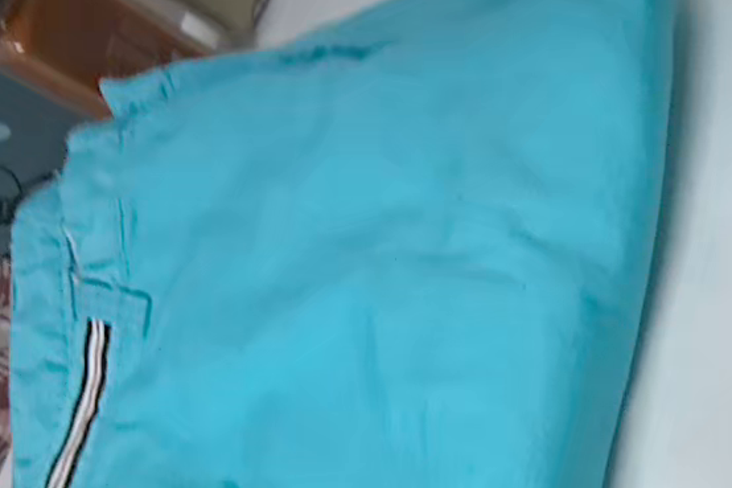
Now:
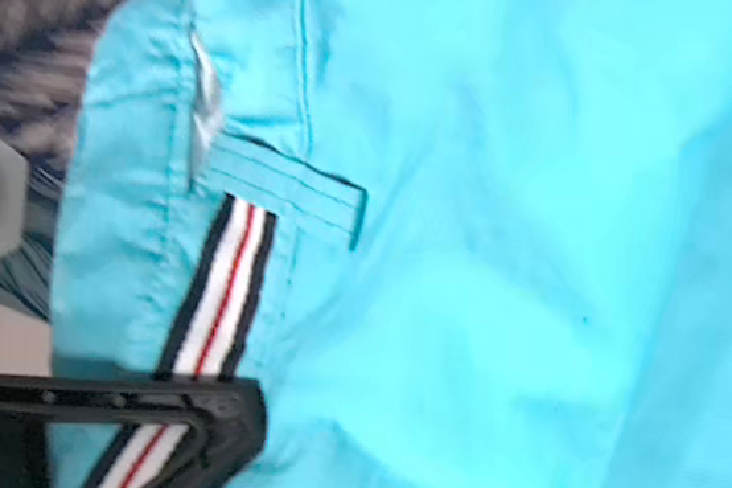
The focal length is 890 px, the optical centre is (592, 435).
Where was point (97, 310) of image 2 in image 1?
moved
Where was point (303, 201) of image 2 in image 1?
moved
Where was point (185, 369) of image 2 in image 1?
moved
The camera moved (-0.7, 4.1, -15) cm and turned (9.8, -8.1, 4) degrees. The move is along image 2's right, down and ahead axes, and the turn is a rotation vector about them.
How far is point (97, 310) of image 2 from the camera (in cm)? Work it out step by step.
Same point in image 1: it moved, so can't triangulate
Estimated depth ~ 22.3 cm
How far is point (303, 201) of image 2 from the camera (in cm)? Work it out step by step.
Same point in image 1: it moved, so can't triangulate
Estimated depth ~ 21.1 cm
